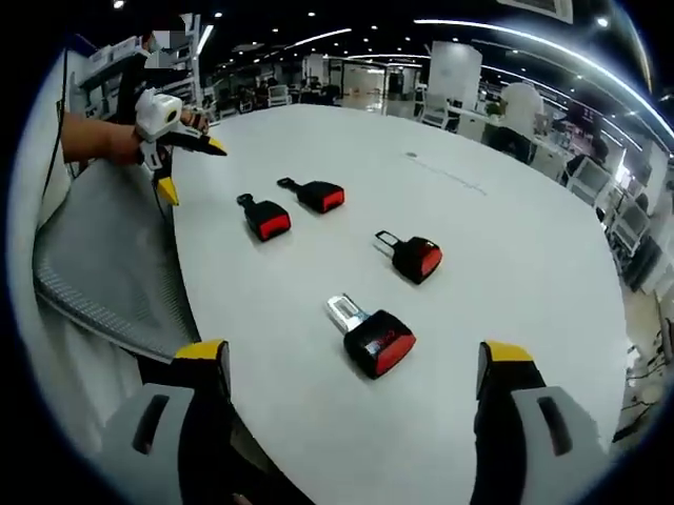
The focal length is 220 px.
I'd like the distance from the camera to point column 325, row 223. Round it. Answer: The depth is 34 cm.
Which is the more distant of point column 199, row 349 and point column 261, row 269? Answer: Point column 261, row 269 is the more distant one.
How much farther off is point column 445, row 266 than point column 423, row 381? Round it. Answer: My estimate is 11 cm.
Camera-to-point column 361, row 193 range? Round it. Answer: I'd estimate 42 cm.
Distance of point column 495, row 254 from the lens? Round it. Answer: I'd say 32 cm.
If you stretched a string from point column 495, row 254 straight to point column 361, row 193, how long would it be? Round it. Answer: ~27 cm
